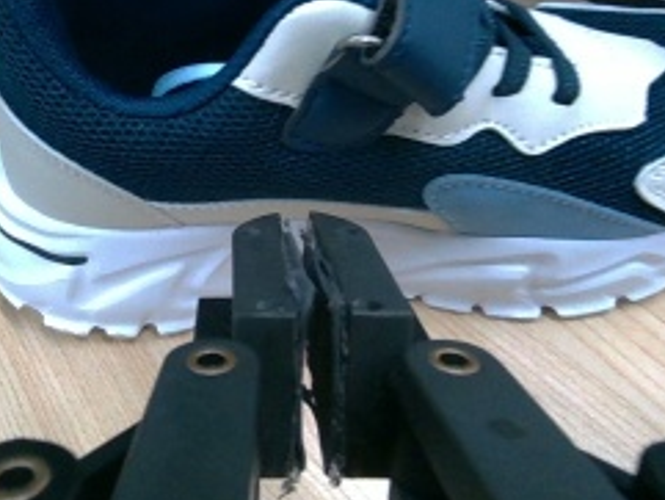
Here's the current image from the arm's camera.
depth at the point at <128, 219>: 141 millimetres
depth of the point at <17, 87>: 117 millimetres
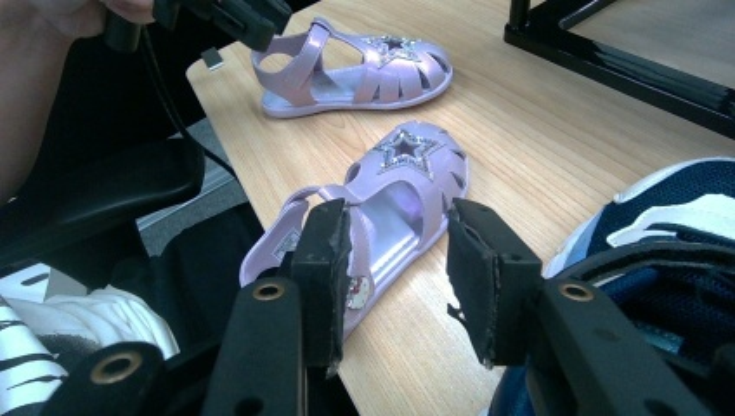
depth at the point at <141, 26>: 309 millimetres
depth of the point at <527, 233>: 231 millimetres
